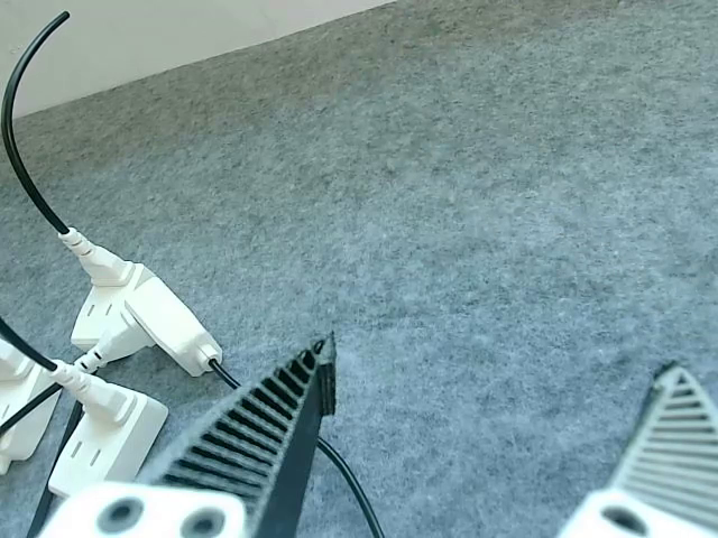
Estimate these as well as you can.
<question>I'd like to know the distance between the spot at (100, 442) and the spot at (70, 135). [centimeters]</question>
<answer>31.0 cm</answer>
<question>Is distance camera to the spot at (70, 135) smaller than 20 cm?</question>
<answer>No.</answer>
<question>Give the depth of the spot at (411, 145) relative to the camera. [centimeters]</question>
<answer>Its depth is about 29.8 cm.</answer>
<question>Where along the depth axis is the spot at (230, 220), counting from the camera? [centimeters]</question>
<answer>Roughly 30.3 cm from the viewpoint.</answer>
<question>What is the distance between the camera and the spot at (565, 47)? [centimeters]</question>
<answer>I'd estimate 31.1 cm.</answer>
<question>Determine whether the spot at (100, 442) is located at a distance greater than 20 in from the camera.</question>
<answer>No.</answer>
